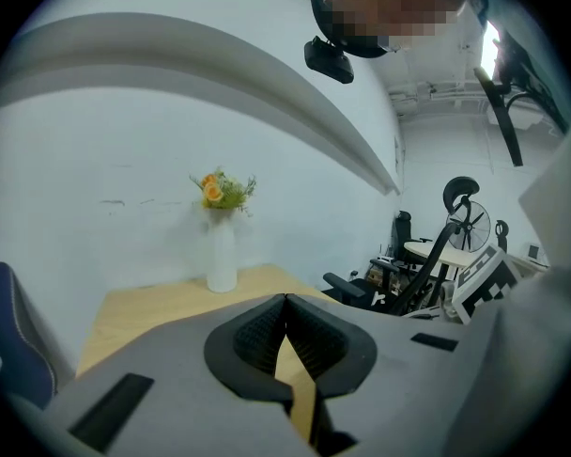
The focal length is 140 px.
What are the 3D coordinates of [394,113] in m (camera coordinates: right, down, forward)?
(2.059, -2.141, 1.810)

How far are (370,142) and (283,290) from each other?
1.149 m

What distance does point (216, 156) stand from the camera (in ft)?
1.374

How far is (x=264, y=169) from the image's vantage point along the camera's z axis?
548 mm

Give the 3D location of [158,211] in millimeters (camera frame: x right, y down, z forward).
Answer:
(-375, -50, 333)

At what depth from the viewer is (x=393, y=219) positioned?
2315mm

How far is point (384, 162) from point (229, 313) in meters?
1.698

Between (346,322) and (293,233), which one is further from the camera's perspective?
(293,233)

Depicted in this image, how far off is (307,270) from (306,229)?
25.3 cm

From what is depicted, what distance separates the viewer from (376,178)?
1513mm

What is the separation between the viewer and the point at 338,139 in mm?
862

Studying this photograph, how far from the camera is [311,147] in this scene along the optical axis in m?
0.710

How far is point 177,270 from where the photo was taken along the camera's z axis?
390mm

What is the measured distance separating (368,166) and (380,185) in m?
0.556

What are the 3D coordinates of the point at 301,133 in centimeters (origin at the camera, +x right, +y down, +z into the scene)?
(8.7, -49.6, 65.2)

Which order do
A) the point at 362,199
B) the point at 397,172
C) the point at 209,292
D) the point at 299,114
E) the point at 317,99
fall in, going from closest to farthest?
the point at 209,292, the point at 317,99, the point at 299,114, the point at 362,199, the point at 397,172

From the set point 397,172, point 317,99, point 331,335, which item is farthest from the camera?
point 397,172

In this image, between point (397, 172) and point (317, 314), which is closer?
point (317, 314)

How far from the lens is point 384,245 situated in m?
2.226

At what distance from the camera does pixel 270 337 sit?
8.4 cm

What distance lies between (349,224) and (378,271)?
1.400 m

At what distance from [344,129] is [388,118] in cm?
145.0
